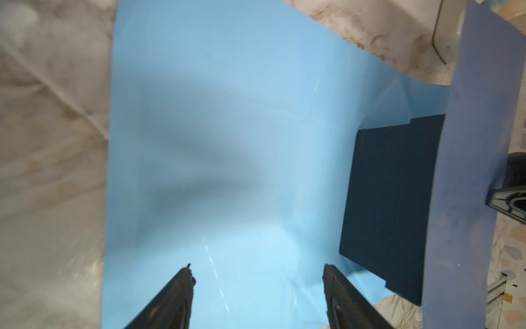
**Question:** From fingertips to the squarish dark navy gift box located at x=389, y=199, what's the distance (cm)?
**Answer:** About 13.7 centimetres.

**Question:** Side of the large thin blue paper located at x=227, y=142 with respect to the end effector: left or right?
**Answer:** I'm going with left.

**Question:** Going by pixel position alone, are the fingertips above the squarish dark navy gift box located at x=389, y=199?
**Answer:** No.

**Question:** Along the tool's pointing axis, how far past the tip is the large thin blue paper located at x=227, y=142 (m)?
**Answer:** About 0.071 metres.

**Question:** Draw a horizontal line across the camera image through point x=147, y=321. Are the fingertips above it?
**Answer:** Yes.

